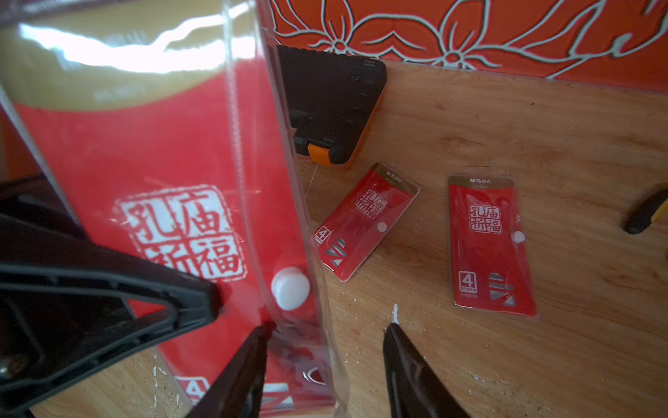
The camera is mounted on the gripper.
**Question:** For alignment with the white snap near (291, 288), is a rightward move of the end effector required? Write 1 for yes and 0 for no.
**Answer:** 0

